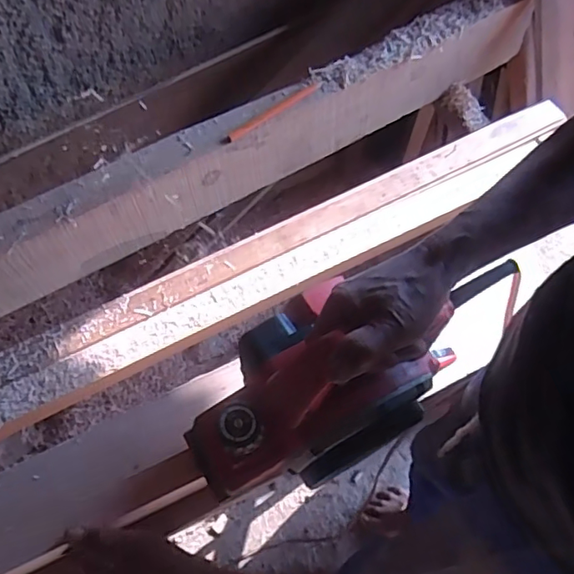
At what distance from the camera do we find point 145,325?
73.7 centimetres

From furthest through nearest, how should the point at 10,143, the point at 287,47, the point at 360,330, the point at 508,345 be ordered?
the point at 287,47 → the point at 10,143 → the point at 508,345 → the point at 360,330

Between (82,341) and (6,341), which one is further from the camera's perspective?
(6,341)

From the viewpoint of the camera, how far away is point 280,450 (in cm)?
47.7

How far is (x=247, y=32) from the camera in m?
1.030

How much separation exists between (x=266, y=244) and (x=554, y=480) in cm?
53.8

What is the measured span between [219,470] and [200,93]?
0.763 meters

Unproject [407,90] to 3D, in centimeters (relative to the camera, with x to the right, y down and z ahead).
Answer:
(19.4, -31.5, 90.9)

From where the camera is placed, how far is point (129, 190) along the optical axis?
741 mm

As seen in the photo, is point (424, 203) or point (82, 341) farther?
point (424, 203)

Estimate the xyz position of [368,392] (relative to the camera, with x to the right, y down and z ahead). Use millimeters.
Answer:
(71, 92, 486)

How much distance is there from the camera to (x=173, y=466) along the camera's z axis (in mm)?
526

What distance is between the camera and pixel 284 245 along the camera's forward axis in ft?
2.742

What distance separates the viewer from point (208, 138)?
78.2 centimetres

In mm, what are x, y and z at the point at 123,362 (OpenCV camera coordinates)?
(-212, 98, 716)

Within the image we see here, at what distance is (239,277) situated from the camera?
0.778 meters

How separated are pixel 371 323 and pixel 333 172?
3.666ft

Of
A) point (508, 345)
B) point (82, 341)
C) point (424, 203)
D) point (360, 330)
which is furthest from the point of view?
point (424, 203)

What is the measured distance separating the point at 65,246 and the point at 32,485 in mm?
316

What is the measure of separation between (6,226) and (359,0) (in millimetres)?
687

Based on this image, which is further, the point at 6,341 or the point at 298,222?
the point at 6,341

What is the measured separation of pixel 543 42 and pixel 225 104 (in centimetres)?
57.4

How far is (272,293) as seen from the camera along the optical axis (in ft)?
2.511
